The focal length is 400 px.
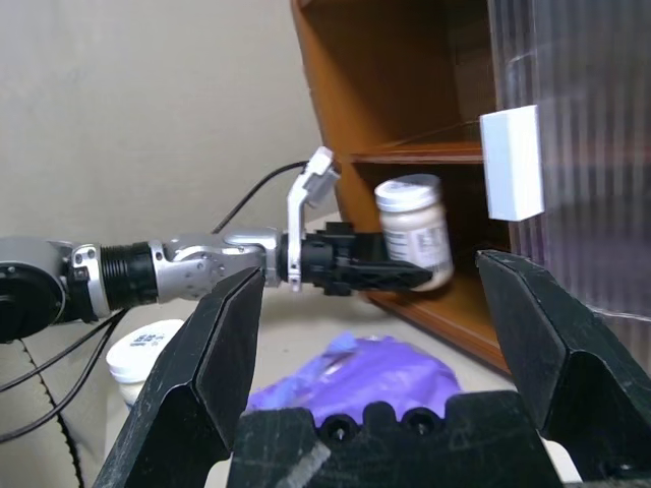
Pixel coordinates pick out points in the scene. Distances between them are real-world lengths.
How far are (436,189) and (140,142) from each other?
79.2 centimetres

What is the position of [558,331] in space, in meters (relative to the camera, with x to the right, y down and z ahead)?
(0.041, 0.016, 0.070)

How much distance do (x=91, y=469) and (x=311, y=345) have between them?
1.043 m

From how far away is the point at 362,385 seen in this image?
23.5cm

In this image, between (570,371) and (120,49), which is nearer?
(570,371)

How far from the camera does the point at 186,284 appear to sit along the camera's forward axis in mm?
345

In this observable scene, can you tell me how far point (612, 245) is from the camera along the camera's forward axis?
20.9 centimetres

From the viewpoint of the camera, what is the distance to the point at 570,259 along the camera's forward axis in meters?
0.231

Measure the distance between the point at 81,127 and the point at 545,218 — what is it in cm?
95.0

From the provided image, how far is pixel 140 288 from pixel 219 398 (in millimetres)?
291

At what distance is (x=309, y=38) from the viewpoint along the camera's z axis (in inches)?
14.97

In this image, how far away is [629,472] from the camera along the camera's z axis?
0.060 meters

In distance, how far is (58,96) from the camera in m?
0.841

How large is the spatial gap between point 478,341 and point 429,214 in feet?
0.371

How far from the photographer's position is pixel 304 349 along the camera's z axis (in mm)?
380

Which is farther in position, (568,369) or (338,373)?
(338,373)

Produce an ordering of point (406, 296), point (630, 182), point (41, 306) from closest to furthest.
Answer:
point (630, 182) → point (41, 306) → point (406, 296)

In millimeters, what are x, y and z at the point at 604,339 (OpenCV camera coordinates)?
(48, 17, 68)

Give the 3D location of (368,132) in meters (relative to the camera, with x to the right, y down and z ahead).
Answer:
(0.047, -0.117, 0.425)

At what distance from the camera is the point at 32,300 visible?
0.933ft

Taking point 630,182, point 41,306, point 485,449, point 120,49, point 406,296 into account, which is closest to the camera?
point 485,449

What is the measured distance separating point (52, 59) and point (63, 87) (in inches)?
2.26

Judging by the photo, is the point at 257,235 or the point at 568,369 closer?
the point at 568,369
